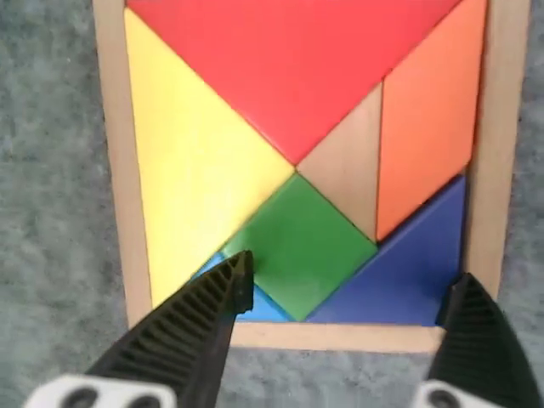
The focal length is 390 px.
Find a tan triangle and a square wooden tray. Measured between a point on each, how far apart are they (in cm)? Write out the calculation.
Tan triangle: at (344, 170), depth: about 12.5 cm
Square wooden tray: at (126, 170), depth: about 13.7 cm
Difference across the image: about 7.5 cm
Depth difference = 13.7 - 12.5 = 1.2 cm
Straight-line distance = sqrt(difference across the image^2 + depth difference^2) = sqrt(7.5^2 + 1.2^2) = 7.6 cm
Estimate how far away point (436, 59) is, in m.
0.114
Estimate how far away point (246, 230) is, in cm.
13.3
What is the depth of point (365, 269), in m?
0.129
